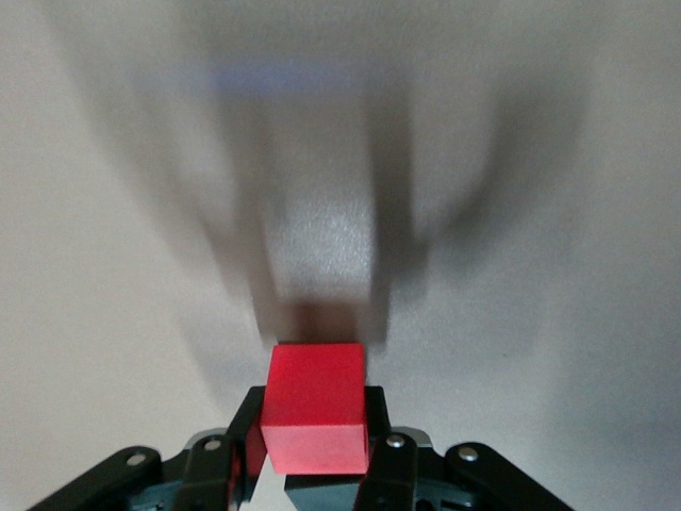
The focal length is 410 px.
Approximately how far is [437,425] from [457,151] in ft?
0.459

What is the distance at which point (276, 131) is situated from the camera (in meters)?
0.124

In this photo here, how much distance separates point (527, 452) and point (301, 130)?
0.199 meters

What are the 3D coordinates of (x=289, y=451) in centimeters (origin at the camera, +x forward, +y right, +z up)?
(14.4, -1.9, -6.8)

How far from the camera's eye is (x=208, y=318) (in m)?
0.168

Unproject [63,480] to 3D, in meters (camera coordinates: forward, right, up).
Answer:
(0.251, -0.172, -0.137)

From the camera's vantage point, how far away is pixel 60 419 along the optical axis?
215 millimetres

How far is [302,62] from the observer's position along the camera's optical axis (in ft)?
0.368

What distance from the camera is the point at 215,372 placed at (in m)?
0.187

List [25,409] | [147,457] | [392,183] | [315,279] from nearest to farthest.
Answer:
[147,457], [392,183], [315,279], [25,409]

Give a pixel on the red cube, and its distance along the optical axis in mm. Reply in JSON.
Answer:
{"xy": [318, 407], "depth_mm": 141}

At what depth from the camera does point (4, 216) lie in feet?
0.474

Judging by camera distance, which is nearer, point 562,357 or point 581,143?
point 581,143

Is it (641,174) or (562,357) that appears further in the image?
(562,357)

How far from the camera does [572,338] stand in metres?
0.166

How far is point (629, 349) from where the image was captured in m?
0.169

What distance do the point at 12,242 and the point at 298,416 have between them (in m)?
0.123

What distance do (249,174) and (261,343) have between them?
77 mm
